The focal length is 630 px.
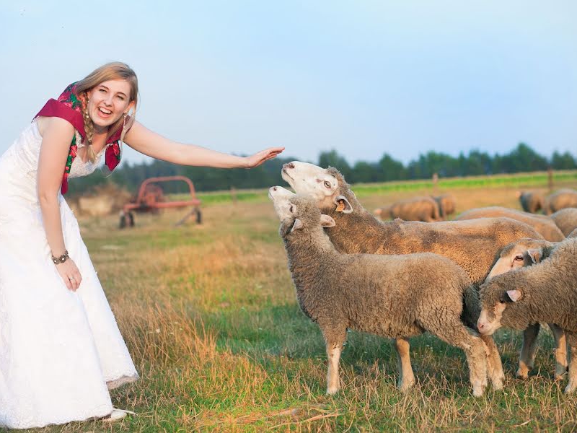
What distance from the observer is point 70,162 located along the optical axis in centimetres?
435

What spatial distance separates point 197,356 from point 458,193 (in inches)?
1344

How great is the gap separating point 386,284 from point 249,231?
1803cm

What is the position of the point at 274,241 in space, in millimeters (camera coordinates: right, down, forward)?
(-407, 719, 18277)

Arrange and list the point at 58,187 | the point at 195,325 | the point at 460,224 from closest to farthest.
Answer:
the point at 58,187
the point at 460,224
the point at 195,325

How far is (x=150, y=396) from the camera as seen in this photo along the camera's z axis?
5.17m

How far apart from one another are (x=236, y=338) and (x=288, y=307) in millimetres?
1489

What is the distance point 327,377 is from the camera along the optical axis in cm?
541

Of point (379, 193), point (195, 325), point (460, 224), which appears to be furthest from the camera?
point (379, 193)

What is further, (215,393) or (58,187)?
(215,393)

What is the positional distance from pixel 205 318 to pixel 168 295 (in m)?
1.30

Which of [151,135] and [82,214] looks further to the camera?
[82,214]

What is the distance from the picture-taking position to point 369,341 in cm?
690

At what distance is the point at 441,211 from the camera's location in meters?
24.7

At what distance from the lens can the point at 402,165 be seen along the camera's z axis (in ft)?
250

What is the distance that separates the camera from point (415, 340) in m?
6.88

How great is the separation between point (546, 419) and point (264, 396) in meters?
2.06

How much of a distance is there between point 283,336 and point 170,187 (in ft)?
204

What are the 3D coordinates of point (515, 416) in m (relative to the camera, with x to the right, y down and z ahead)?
(1.53, 1.35, 4.32)

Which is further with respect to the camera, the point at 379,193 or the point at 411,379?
the point at 379,193

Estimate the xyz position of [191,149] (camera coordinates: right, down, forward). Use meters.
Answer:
(-0.82, -0.56, 5.31)

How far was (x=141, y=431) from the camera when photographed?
14.1ft

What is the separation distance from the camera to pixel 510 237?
5.85 metres
